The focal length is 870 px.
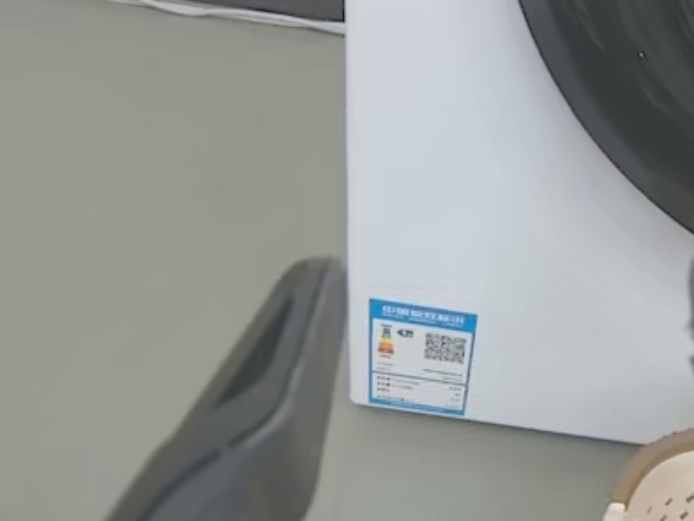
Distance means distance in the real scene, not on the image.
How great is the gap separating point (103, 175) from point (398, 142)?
0.454 metres

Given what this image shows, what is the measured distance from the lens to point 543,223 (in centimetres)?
46.6

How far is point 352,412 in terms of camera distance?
0.651m

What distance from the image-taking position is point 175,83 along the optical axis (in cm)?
93.5

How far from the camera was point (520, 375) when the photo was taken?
0.561 metres

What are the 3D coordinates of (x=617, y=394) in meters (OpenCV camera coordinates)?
(0.175, 0.089, 0.552)

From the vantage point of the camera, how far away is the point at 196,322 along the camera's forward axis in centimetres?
71.8

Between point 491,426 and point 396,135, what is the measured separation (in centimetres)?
27.8

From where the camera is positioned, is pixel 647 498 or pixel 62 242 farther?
pixel 62 242

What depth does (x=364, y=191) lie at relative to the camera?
0.483 m

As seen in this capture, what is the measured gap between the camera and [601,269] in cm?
47.7

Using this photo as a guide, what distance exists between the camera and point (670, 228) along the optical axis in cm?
44.3

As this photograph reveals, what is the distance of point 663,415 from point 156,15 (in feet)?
2.462

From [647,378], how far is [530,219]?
0.148m

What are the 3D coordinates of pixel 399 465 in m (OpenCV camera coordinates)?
(0.038, 0.142, 0.625)

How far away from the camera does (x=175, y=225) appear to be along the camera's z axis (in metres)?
0.793

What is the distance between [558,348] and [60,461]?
34.3cm

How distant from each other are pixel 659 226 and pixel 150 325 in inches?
16.55

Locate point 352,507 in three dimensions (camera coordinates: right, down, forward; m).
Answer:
(0.006, 0.163, 0.604)
